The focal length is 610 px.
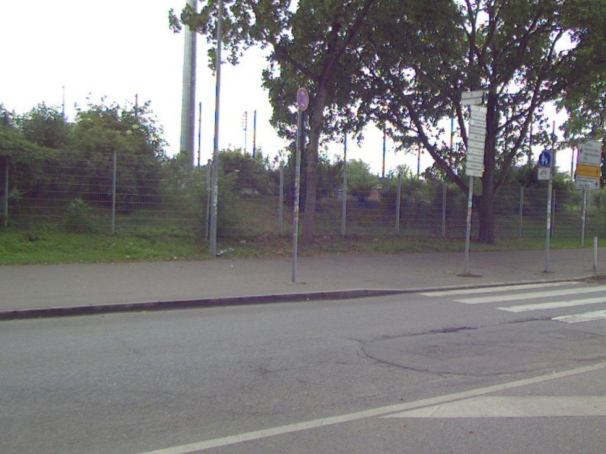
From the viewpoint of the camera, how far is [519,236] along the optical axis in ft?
81.7

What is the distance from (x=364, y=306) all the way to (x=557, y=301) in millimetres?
3582

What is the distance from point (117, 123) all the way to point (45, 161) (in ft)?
11.1

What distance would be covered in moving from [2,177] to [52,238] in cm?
196

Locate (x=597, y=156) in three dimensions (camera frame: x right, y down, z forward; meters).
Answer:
(14.62, -3.36, 29.38)

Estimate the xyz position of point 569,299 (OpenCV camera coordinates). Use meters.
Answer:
(4.89, 1.27, 10.93)

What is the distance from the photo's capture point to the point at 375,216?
914 inches

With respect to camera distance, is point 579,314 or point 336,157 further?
point 336,157

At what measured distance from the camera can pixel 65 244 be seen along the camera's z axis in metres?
14.8

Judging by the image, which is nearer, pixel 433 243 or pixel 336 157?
pixel 433 243

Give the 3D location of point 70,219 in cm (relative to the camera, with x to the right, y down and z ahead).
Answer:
(-595, -19, 1603)

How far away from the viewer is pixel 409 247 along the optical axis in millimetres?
19341

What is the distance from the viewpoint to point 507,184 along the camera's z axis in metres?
29.1

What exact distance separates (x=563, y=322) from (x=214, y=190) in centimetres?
1090

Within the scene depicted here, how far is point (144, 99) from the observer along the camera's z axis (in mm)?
20105

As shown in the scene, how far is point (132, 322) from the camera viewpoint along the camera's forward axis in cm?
799

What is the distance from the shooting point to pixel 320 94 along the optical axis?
58.2ft

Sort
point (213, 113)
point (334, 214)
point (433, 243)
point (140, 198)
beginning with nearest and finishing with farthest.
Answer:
point (213, 113) → point (140, 198) → point (433, 243) → point (334, 214)

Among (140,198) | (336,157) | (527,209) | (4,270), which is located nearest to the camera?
(4,270)

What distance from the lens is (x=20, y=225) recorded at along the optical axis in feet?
50.8

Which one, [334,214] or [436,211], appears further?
[436,211]

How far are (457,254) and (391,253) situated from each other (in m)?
2.03

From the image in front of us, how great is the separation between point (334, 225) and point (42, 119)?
365 inches
